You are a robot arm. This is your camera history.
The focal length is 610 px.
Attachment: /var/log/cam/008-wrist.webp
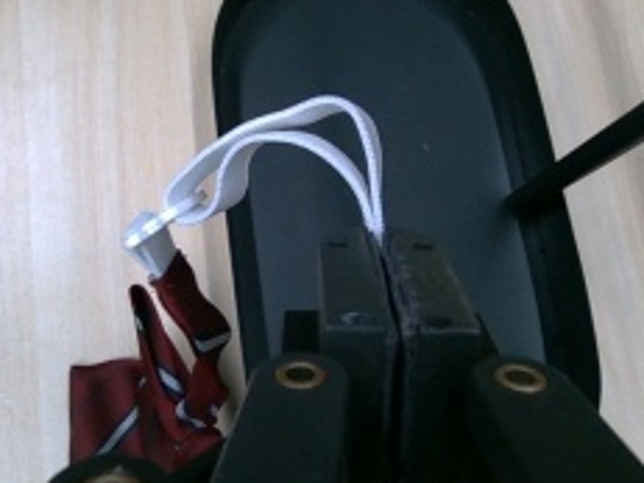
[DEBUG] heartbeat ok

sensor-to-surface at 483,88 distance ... 12.6 inches
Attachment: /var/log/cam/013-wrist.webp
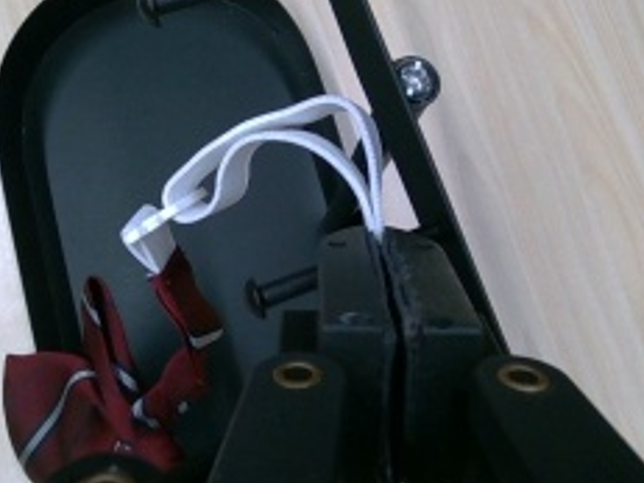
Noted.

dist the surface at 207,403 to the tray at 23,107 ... 6.9 inches
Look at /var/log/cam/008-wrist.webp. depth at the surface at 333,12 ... 12.6 inches
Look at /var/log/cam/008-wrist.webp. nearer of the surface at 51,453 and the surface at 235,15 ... The surface at 51,453
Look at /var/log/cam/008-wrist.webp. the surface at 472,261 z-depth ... 11.8 inches
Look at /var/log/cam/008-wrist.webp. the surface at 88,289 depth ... 11.0 inches
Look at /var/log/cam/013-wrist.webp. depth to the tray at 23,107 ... 11.9 inches
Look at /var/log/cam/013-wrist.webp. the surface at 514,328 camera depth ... 12.2 inches
